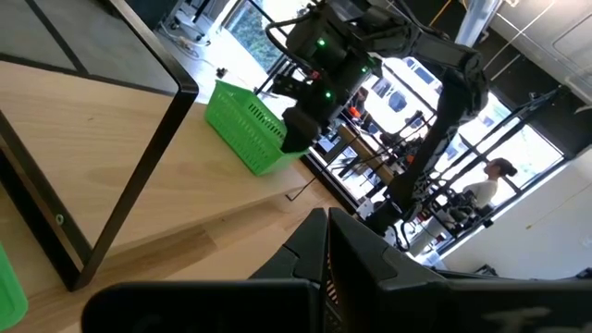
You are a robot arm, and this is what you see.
Q: Which sits further from the lens, the spot at pixel (566, 132) or the spot at pixel (392, 30)? Answer in JSON.
A: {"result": "spot at pixel (566, 132)"}
Q: Are the camera and the spot at pixel (511, 244) separated by more than 200 centimeters? Answer in JSON.
A: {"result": true}
Q: Of the spot at pixel (180, 30) and the green basket seen at (246, 134), which one is farther from the camera? Answer in JSON.
A: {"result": "spot at pixel (180, 30)"}
Q: Of the spot at pixel (514, 89) and the spot at pixel (388, 45), which lies nearer to the camera? Answer in JSON.
A: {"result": "spot at pixel (388, 45)"}
Q: camera to the spot at pixel (141, 112) distance pls
Report lengths in cm. Answer in JSON.
A: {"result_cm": 32}
Q: How far is the spot at pixel (511, 244) located from the green basket seen at (246, 134) in cm? Answer in JSON.
A: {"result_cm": 398}
